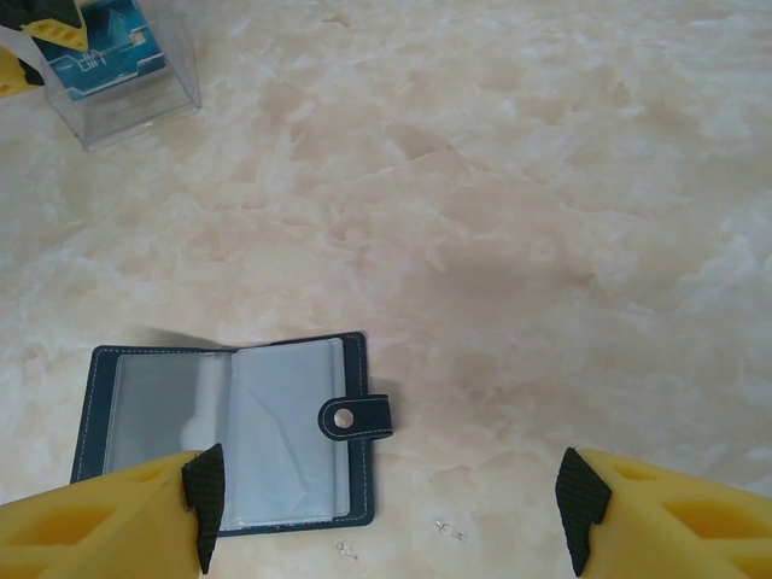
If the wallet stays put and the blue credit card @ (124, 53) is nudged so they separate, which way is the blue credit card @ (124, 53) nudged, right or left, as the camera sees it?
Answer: Left
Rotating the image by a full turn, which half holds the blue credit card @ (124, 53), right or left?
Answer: Left
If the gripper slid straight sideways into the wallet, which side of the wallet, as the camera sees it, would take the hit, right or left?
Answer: Right
